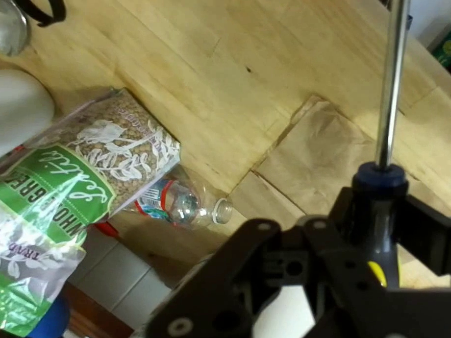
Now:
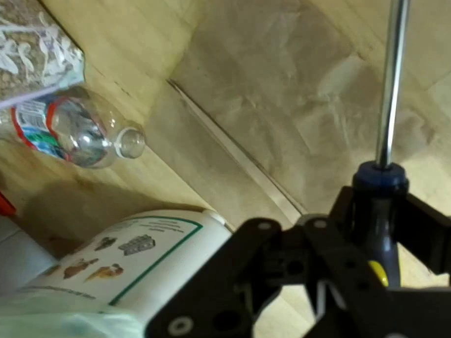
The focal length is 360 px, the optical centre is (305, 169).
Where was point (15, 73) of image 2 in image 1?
[140, 178]
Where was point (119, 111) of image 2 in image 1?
[209, 183]
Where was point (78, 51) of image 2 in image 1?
[176, 144]
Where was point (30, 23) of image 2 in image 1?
[144, 134]
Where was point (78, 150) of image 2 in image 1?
[183, 220]
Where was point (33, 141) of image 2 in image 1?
[148, 213]
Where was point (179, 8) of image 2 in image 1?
[261, 125]
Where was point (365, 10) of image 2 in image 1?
[419, 149]
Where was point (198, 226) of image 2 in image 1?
hidden
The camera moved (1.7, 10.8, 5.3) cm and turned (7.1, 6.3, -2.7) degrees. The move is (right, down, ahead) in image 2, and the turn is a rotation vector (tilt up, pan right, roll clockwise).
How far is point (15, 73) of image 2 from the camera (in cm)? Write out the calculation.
Match in image 1: (140, 178)
Lens distortion: small
Without the rotation = (140, 178) rotated by (-7.1, -6.3, 2.7) degrees = (86, 216)
Disparity in y = 216 - 73 = 143 px
Pixels from centre = 216 - 169 = 47 px
Depth = (focal length * move down - pixels from centre * move ahead) / disparity = (360 * 10.8 - 47 * 5.3) / 143 = (3888 - 249.1) / 143 = 3638.9 / 143 = 25.4 cm
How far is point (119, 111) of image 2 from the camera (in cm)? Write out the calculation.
Match in image 1: (209, 183)
Lens distortion: small
Without the rotation = (209, 183) rotated by (-7.1, -6.3, 2.7) degrees = (162, 224)
Disparity in y = 224 - 111 = 113 px
Pixels from centre = 224 - 169 = 55 px
Depth = (focal length * move down - pixels from centre * move ahead) / disparity = (360 * 10.8 - 55 * 5.3) / 113 = (3888 - 291.5) / 113 = 3596.5 / 113 = 31.8 cm
